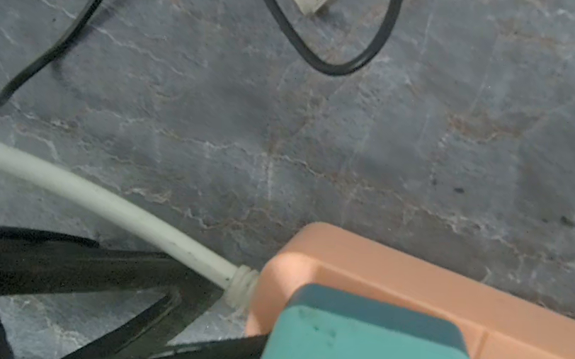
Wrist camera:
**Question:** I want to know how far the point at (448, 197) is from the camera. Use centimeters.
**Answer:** 13.4

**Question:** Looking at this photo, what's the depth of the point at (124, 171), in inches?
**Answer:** 6.6

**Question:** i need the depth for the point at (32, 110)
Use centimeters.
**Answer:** 17.7

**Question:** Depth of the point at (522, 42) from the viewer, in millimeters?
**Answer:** 125

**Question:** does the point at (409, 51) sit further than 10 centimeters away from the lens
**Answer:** yes

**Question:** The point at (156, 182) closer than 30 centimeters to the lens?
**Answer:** yes

